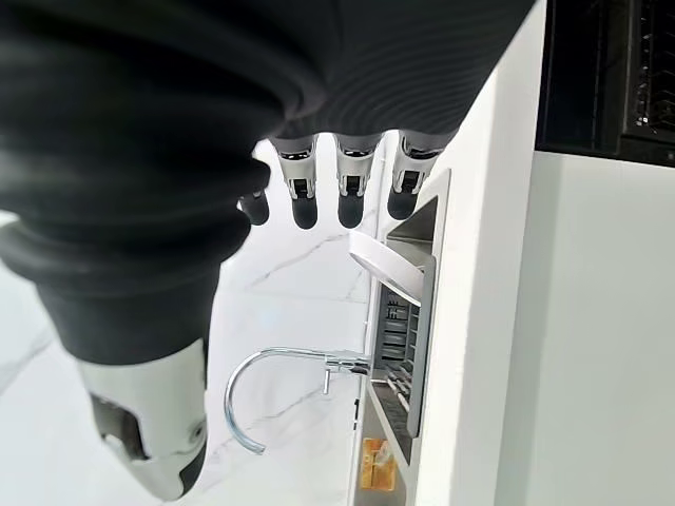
Looking through the camera, the spot at (285, 252) is about 81.5 centimetres away.
Looking through the camera, the spot at (485, 244) is about 28.0 centimetres away.
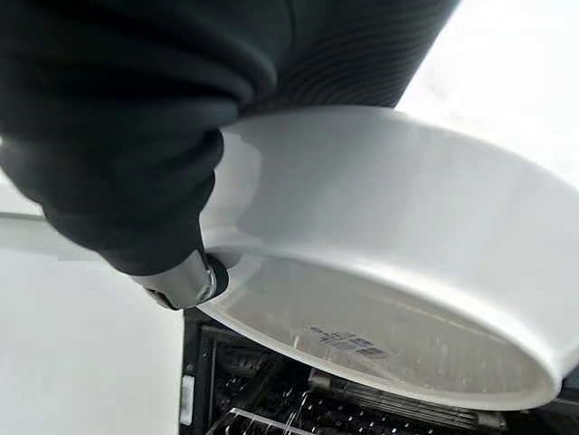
Looking through the camera, the spot at (492, 289) is about 8.0 centimetres away.
Looking through the camera, the spot at (345, 349) is about 25.0 centimetres away.
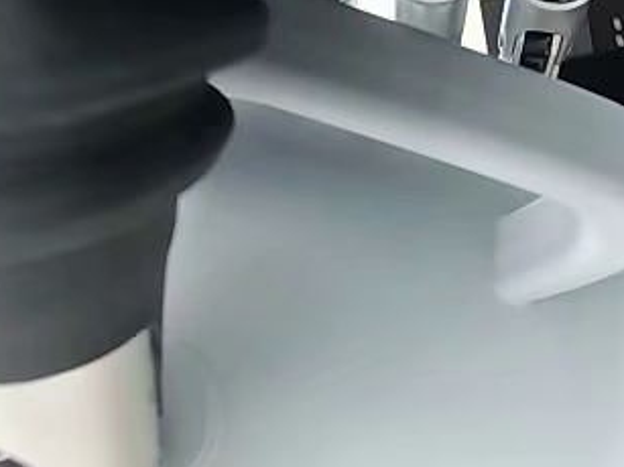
Looking through the camera, the spot at (545, 295) is about 10.3 centimetres away.
Looking through the camera, the spot at (45, 31) is about 4.6 centimetres away.
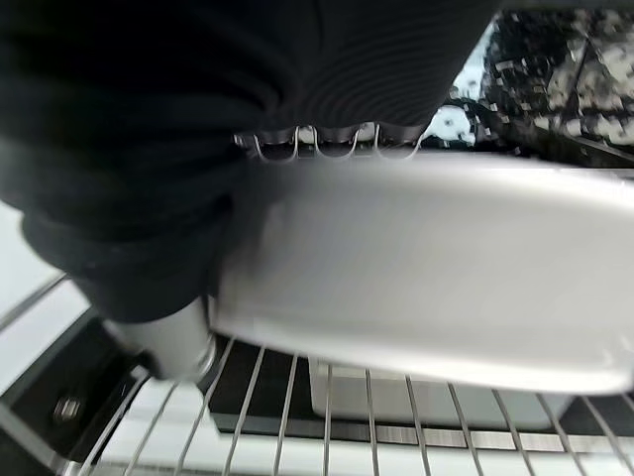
Looking through the camera, the spot at (95, 104) is about 4.6 centimetres away.
Looking through the camera, the spot at (159, 351) is about 11.9 centimetres away.
